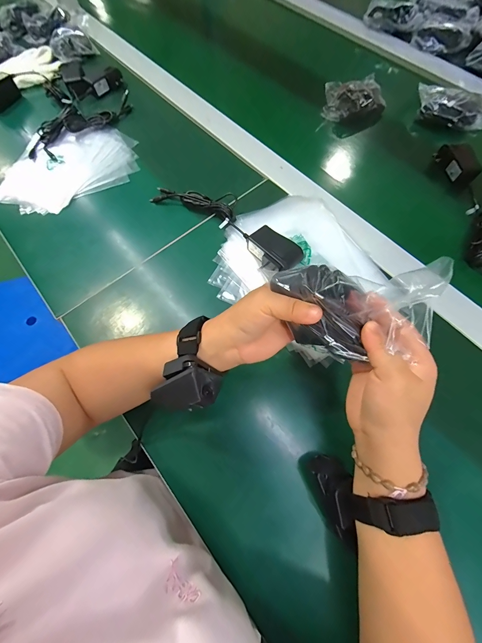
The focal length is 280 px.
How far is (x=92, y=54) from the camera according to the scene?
632 mm

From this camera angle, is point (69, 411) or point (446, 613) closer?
point (446, 613)

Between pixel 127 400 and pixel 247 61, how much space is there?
139.3cm

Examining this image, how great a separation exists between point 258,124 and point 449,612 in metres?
1.649

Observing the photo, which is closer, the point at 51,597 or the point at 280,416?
the point at 51,597

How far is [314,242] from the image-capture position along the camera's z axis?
1.337ft

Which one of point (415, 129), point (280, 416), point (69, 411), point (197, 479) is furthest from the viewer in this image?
point (415, 129)

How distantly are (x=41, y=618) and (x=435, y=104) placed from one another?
824mm

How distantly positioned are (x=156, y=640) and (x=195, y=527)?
13.7 cm

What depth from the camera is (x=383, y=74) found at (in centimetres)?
71.4

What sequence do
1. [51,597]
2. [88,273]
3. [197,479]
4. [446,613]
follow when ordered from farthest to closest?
[88,273] → [197,479] → [446,613] → [51,597]

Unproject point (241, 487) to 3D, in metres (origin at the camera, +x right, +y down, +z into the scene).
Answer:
(0.001, 0.185, 0.311)

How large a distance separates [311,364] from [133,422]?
22.6 cm

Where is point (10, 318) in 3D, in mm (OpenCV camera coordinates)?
(-579, -8, 699)

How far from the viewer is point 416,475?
0.704ft

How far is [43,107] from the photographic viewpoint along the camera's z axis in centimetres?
57.4

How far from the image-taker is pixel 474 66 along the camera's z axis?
0.574 metres

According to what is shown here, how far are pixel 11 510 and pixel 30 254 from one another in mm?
398

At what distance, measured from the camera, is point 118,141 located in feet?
1.732

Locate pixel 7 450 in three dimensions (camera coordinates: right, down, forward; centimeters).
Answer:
(-15.9, 8.8, 19.0)

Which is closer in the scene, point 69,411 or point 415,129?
point 69,411

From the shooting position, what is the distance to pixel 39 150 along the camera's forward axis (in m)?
0.519

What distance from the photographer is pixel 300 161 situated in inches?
37.14
